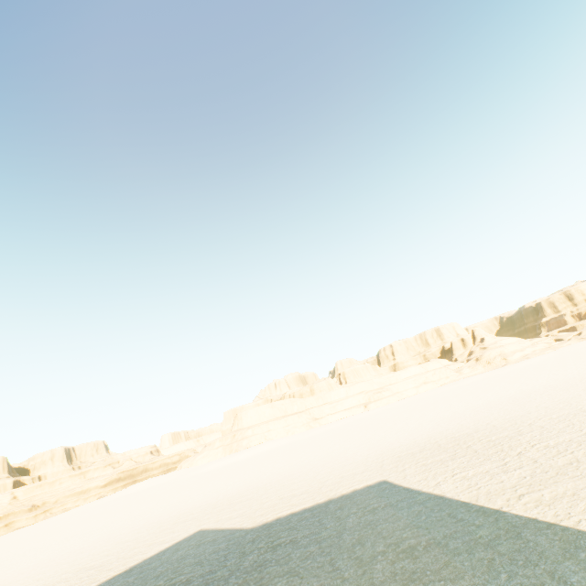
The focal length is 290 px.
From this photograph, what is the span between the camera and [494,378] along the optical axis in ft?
178

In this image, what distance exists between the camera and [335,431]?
50.6 meters

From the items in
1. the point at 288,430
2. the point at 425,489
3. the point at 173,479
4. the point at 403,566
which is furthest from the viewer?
the point at 288,430

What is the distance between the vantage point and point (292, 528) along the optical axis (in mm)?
11641

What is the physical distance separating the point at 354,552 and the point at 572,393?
68.5 ft

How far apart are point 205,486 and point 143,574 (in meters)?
24.1

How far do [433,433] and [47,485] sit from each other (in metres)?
100

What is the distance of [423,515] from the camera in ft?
30.0

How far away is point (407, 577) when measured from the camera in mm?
6484

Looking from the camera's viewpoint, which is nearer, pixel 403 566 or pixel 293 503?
pixel 403 566

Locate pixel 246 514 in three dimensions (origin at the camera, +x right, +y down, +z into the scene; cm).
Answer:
(-253, 1207, 1600)

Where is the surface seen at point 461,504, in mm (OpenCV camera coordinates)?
(5197, 6556, 9062)

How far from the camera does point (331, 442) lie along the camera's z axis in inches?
1428

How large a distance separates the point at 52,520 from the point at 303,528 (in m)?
73.7

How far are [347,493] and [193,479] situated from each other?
142 feet

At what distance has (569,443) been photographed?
11172 mm

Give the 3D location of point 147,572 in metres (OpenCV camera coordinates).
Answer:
(-5.92, 11.40, 11.95)

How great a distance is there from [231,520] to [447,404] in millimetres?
31885

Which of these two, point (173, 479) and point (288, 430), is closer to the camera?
point (173, 479)

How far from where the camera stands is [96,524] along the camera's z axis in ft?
103

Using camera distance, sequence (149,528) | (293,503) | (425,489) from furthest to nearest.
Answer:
(149,528) > (293,503) > (425,489)

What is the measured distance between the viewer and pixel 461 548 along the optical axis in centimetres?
692
